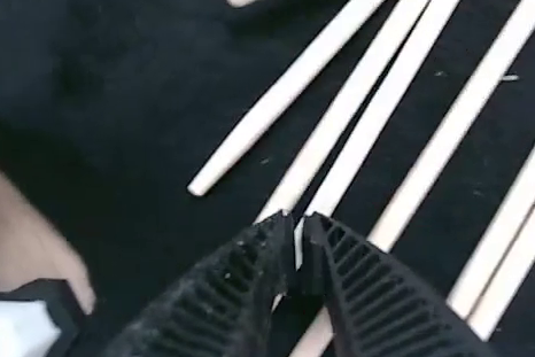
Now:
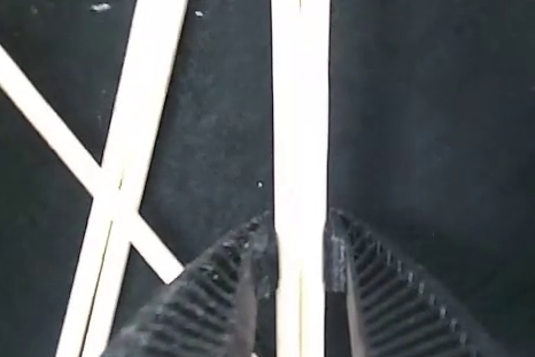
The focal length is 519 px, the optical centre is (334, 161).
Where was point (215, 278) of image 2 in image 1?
on the gripper
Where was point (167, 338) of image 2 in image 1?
on the gripper
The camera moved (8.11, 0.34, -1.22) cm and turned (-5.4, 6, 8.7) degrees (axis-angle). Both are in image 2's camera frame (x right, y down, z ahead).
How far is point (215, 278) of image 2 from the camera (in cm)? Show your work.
In image 1: it moves with the camera, so can't triangulate
Depth ≈ 10.4 cm
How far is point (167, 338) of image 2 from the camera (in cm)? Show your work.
In image 1: it moves with the camera, so can't triangulate
Depth ≈ 9.0 cm
